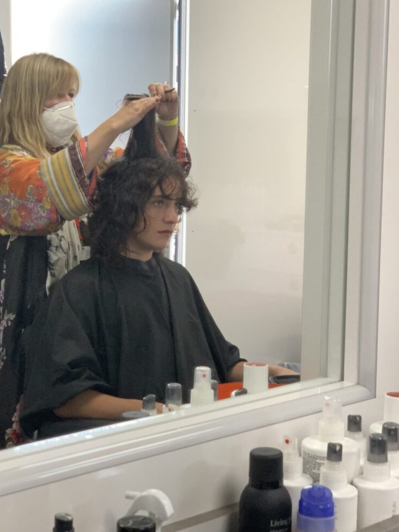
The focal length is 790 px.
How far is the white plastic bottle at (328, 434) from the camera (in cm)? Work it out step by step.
Edge pixels: (325, 396), (350, 480)
Actual span ≈ 10.2 cm
Apparent span = sqrt((350 - 325)^2 + (480 - 396)^2) = 88 px
Distance from the camera = focal length * actual span / apparent span = 790 * 10.2 / 88 = 91.6 cm
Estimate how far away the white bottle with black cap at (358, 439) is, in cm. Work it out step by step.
Edge pixels: (350, 413), (360, 472)
Actual span ≈ 7.1 cm
Apparent span = sqrt((360 - 350)^2 + (472 - 413)^2) = 60 px
Distance from the camera = focal length * actual span / apparent span = 790 * 7.1 / 60 = 93.5 cm
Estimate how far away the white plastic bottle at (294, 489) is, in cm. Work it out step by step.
Edge pixels: (284, 436), (293, 531)
Actual span ≈ 11.1 cm
Apparent span = sqrt((293 - 284)^2 + (531 - 436)^2) = 95 px
Distance from the camera = focal length * actual span / apparent span = 790 * 11.1 / 95 = 92.3 cm
